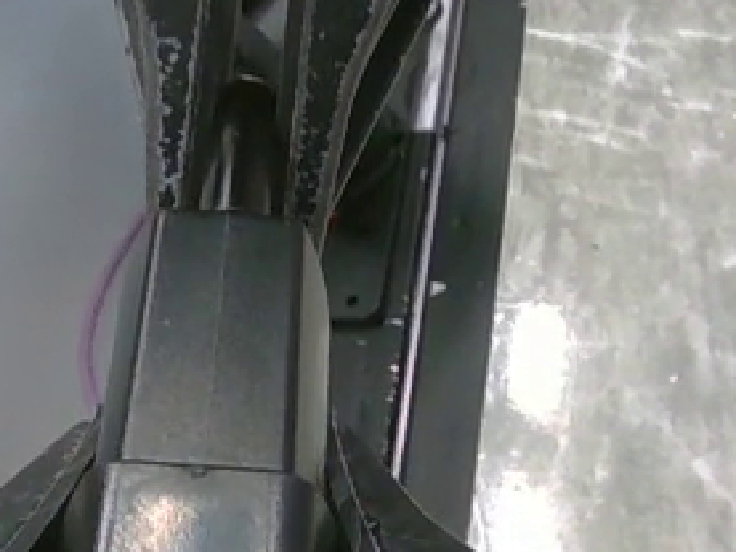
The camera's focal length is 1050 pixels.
What depth does the camera see the spot at (235, 516) at?
Answer: 10.0 cm
Not the pixel distance, the real one: how far is the spot at (625, 256) from the black block-handled key @ (192, 457)?
Answer: 41.8 cm
is the spot at (681, 250) closer than 22 cm to the camera
True or false?
Answer: false
the depth at the black block-handled key @ (192, 457)?
Answer: 10.4 cm
what is distance of the spot at (713, 431) to the camera
Answer: 44.5 cm
Tell me if the spot at (368, 176) is beyond 40 cm from the camera. True or false?
Answer: true
